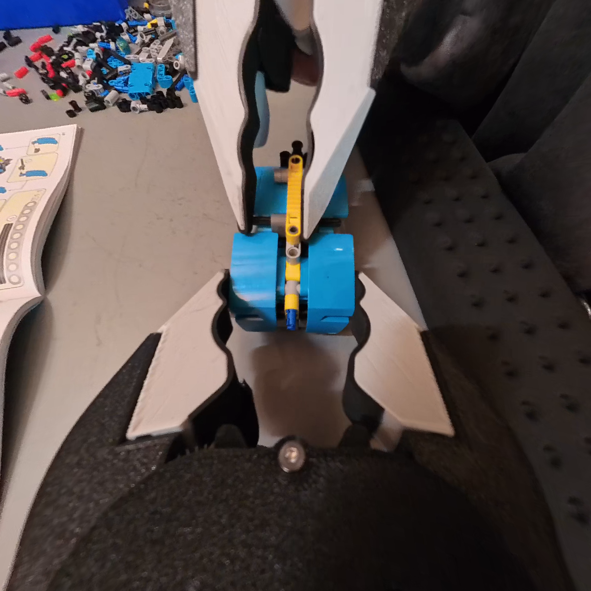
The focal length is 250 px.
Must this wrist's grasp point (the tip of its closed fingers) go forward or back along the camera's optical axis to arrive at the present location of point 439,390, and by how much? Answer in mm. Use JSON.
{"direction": "back", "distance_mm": 83}

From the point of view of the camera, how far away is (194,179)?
0.223 meters

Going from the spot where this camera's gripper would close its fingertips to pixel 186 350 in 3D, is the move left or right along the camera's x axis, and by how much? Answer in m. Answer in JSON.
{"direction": "left", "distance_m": 0.036}

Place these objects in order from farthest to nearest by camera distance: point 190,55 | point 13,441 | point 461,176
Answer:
point 461,176
point 13,441
point 190,55

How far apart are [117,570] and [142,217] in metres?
0.221

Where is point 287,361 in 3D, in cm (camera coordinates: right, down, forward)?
(-0.5, 4.3, 16.1)

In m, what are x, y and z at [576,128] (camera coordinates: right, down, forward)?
(0.163, -0.097, 0.144)

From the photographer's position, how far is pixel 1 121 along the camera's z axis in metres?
0.247

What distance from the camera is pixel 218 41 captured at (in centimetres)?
9.7

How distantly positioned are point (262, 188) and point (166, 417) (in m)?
0.124

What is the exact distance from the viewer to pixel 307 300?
0.135 meters

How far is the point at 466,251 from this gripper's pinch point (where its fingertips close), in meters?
0.123

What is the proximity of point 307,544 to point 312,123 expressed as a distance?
12.6cm

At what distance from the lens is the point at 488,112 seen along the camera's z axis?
0.218m

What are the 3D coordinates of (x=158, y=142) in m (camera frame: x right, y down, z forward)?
(-0.134, -0.149, 0.241)

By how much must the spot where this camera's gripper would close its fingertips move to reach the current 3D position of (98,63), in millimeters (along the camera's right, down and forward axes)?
(-225, -250, 130)

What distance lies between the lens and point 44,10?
0.306 m

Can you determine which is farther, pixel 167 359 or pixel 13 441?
pixel 13 441

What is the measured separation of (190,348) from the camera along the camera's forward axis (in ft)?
0.270

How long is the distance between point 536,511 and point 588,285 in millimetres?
201

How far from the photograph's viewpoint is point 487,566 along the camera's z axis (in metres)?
0.038

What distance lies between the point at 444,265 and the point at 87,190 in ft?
0.967

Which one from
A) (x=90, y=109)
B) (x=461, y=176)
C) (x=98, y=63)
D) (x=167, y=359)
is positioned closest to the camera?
(x=167, y=359)

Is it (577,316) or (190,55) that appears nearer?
(190,55)

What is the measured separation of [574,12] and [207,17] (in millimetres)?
231

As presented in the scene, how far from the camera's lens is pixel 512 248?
0.176 metres

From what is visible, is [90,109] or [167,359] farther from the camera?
[90,109]
